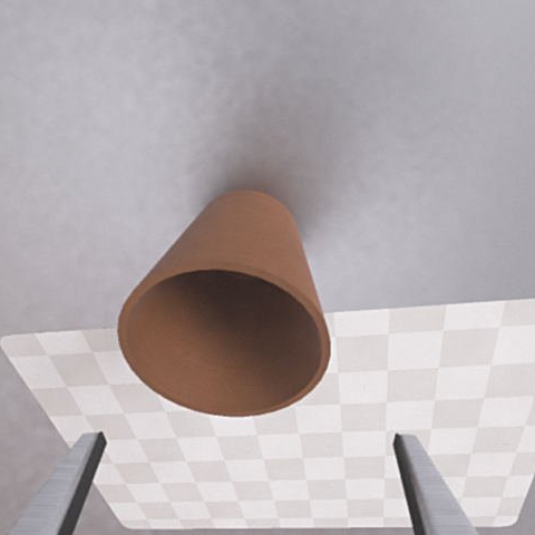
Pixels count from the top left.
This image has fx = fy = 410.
Of the cup seen at (230,315) and the point at (356,438), the one the claw is nearest to is the cup seen at (230,315).
In the photo, the point at (96,400) is found to the left of the gripper.
In the pointing direction, the distance still to close between the jaws and the point at (96,400) is 11.5 cm.
